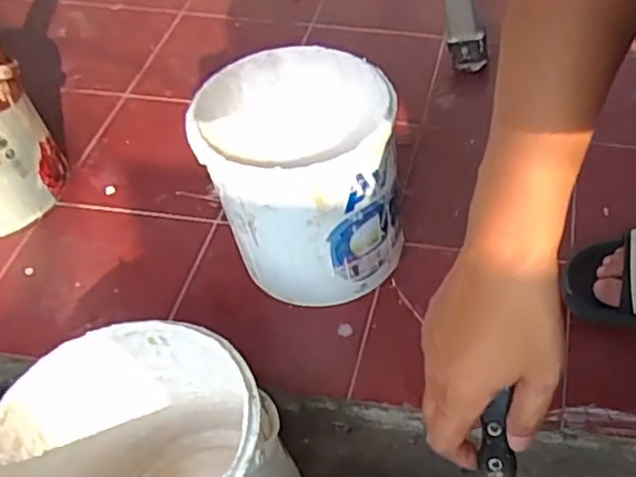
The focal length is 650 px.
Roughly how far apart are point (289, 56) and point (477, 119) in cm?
28.9

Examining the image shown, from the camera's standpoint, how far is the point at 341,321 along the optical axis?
0.671 m

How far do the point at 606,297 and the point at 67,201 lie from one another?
0.628 m

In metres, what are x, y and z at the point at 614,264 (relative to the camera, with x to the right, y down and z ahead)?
(0.300, 0.024, 0.615)

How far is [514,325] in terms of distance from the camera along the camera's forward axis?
330 mm

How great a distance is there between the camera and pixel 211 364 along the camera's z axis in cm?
53.1

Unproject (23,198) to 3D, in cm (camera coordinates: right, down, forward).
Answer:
(-31.6, -3.8, 81.8)

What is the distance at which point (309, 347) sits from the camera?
652mm

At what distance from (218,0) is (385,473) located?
0.808 meters

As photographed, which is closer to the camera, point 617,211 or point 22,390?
point 22,390

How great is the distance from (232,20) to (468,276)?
85.4 centimetres

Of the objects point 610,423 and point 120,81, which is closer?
point 610,423

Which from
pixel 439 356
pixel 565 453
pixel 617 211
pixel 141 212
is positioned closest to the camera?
pixel 439 356

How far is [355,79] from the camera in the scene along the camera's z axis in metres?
0.640

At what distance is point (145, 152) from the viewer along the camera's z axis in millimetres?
901

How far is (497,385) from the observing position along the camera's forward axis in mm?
338

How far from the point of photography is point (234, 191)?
0.594m

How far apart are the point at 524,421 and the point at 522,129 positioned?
16.5 cm

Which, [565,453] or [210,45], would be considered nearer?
[565,453]

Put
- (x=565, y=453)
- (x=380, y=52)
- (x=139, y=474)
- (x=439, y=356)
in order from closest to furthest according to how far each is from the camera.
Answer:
(x=439, y=356) → (x=565, y=453) → (x=139, y=474) → (x=380, y=52)

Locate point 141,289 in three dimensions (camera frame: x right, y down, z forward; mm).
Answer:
(-177, 58, 733)

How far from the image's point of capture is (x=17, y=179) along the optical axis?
80.6 centimetres

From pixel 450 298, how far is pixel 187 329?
0.229 m
